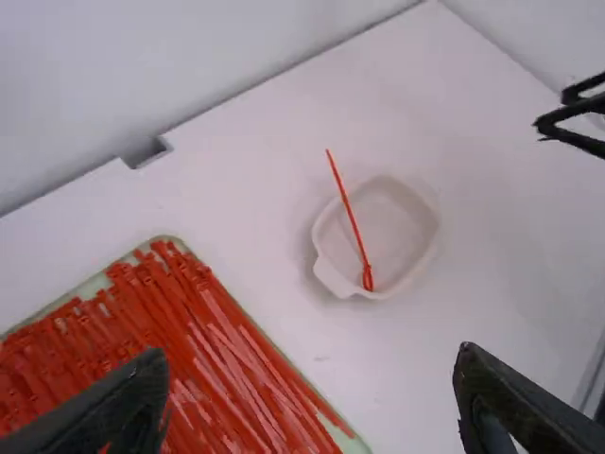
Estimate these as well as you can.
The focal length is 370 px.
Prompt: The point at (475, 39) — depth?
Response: 33.5 inches

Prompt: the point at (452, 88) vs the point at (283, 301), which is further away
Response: the point at (452, 88)

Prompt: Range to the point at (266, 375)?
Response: 16.3 inches

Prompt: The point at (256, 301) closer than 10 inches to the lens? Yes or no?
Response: no

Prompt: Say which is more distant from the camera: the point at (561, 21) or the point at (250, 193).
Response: the point at (561, 21)

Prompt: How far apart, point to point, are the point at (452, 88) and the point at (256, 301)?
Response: 23.2 inches

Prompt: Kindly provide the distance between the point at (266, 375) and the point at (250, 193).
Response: 9.7 inches

